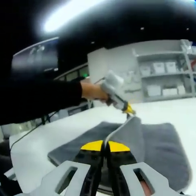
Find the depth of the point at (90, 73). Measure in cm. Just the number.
305.3
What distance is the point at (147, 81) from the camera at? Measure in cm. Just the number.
231.5
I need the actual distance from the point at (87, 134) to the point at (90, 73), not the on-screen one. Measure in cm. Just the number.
292.7
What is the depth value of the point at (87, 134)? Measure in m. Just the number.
0.327
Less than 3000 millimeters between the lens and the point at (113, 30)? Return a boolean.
True
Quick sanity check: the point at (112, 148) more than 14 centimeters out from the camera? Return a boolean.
False
